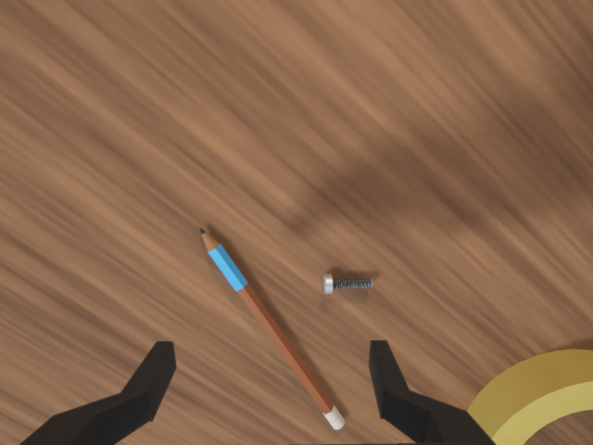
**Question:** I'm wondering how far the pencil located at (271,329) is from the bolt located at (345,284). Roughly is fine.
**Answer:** About 43 mm, straight-line.

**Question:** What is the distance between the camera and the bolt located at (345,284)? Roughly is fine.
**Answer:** The bolt located at (345,284) sits about 184 mm away.

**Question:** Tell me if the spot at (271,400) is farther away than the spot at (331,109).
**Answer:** yes

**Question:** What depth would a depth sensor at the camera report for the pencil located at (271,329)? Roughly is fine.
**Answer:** 191 mm, roughly.

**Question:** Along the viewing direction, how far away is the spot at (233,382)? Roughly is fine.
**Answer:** 210 mm, roughly.

